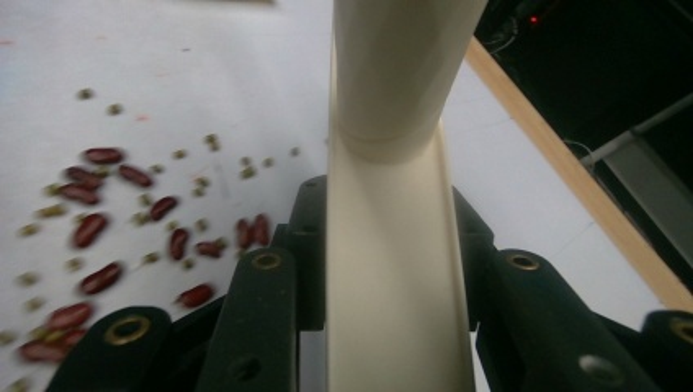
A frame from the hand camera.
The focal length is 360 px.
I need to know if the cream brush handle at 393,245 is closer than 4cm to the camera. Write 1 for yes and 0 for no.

0

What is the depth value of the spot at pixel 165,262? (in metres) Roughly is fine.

0.16m or so.

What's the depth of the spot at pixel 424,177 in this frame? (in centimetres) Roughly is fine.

The spot at pixel 424,177 sits about 9cm away.

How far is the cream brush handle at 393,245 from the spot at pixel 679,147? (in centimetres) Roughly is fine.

The distance is about 159cm.

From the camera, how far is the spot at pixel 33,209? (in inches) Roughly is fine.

6in or so.

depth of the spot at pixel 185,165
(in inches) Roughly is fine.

Depth: 7in.

